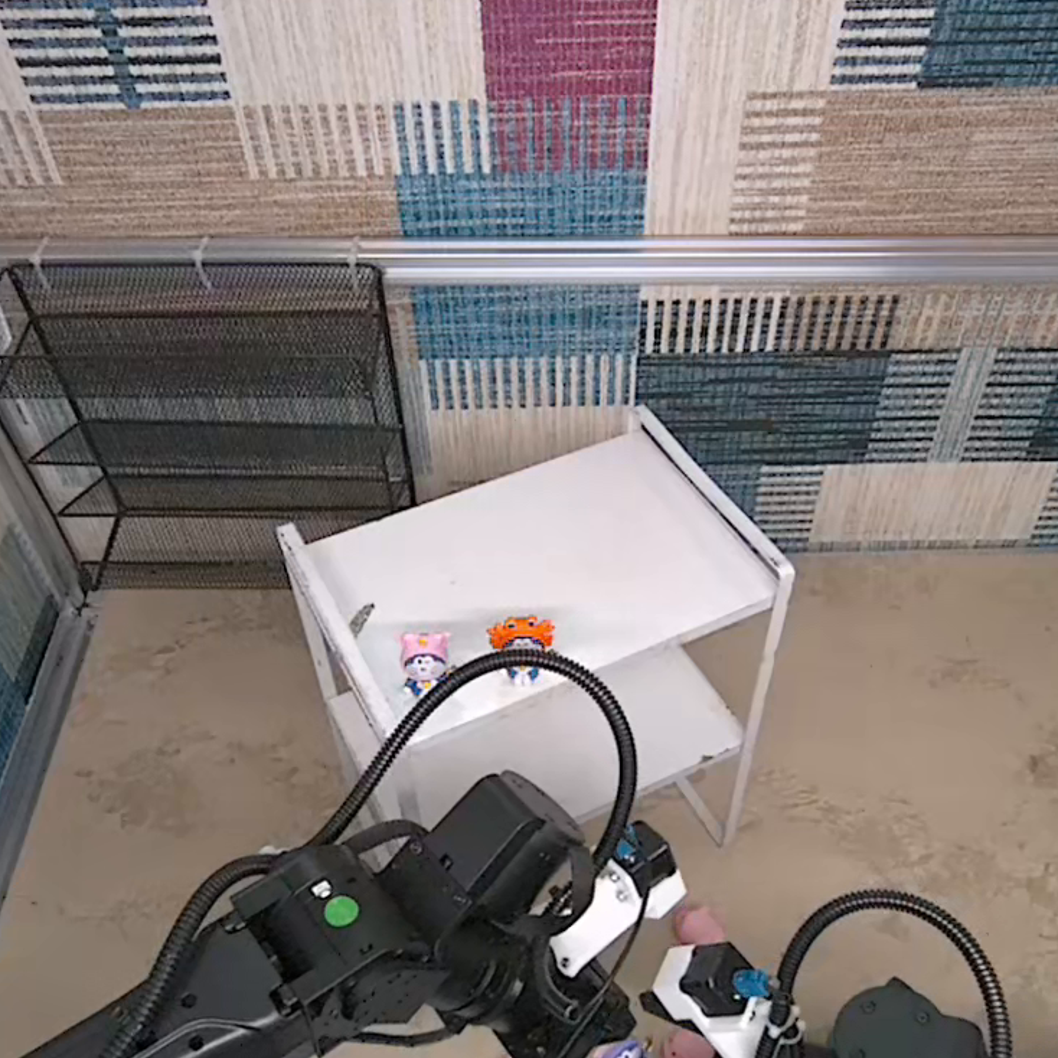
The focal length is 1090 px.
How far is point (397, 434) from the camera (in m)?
1.08
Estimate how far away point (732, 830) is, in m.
0.98
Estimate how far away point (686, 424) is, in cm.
113.9
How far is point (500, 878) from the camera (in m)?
0.54
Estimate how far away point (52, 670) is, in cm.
121.0
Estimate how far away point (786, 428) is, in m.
1.15
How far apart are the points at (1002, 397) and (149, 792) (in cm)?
94.6
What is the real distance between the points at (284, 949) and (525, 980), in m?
0.15
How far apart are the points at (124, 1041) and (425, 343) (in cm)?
77.3
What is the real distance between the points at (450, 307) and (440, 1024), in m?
0.69
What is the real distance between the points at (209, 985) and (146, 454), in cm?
82.5
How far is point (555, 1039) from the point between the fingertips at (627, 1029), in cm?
10.5
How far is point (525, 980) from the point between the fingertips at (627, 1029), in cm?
13.3
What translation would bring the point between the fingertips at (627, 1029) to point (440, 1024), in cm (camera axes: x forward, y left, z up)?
-8.8, 10.9, 3.2
